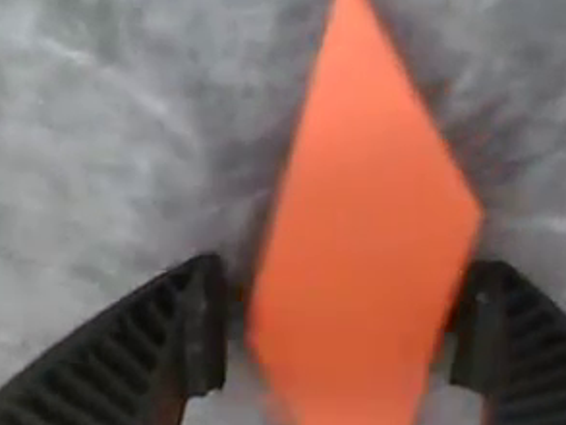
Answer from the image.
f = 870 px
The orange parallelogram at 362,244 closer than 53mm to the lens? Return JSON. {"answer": false}
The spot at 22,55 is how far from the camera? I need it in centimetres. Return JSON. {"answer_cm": 11.5}
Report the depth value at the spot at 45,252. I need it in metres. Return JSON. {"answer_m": 0.123}
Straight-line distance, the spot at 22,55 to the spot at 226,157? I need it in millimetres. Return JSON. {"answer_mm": 31}
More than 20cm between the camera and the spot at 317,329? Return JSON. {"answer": false}
